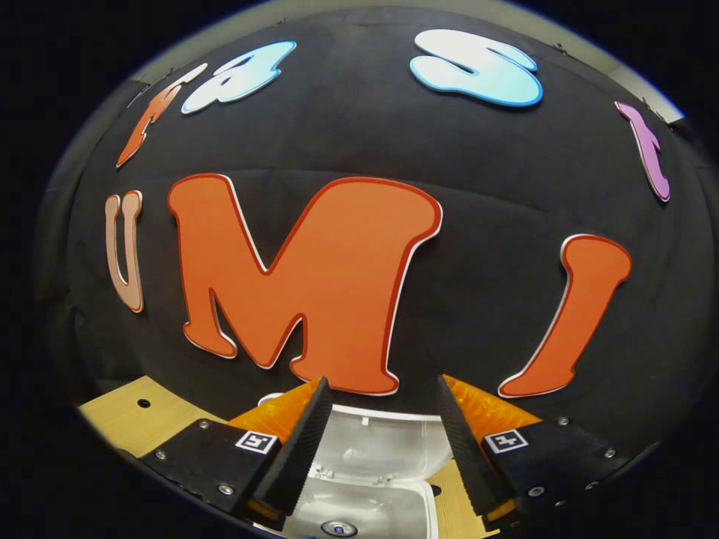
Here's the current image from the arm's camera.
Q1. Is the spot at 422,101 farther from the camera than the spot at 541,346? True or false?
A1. false

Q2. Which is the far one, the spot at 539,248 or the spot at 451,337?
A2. the spot at 451,337

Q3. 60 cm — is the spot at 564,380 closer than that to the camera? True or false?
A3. true

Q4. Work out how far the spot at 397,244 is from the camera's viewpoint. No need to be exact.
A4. 22 cm

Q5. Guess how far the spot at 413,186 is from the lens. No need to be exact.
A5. 21 cm

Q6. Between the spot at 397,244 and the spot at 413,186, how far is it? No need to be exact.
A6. 6 cm

